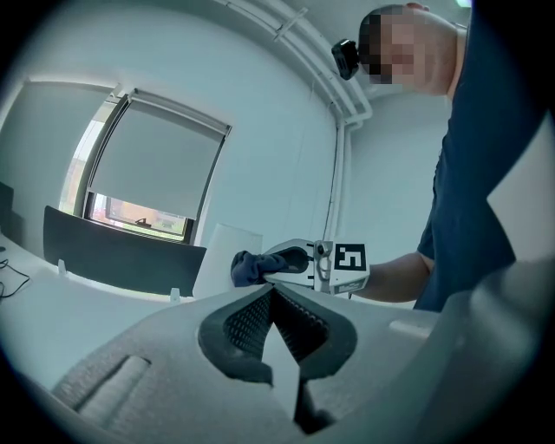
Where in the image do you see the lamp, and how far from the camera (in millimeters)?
(227,259), 267 millimeters

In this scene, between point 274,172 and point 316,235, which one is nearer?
point 274,172

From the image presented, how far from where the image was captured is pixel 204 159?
721 mm

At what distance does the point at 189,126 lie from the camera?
636 millimetres

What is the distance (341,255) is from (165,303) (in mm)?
676

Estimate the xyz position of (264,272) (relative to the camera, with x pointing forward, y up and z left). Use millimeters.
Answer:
(222, -92, 21)

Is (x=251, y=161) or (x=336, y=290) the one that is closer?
(x=336, y=290)

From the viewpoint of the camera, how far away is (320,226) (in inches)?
46.46

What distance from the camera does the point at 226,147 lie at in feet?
2.210

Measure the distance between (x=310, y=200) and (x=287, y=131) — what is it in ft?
1.986

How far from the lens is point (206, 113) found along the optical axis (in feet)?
2.133

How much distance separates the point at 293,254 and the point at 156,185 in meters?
0.824

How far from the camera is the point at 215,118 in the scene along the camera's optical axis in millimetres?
695

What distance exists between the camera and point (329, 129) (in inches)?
50.25

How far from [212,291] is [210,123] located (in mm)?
956

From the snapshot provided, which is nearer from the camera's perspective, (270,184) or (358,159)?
(270,184)

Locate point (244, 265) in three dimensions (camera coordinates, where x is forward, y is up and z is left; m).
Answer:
(0.209, -0.076, 0.055)

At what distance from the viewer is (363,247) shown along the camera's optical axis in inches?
7.78
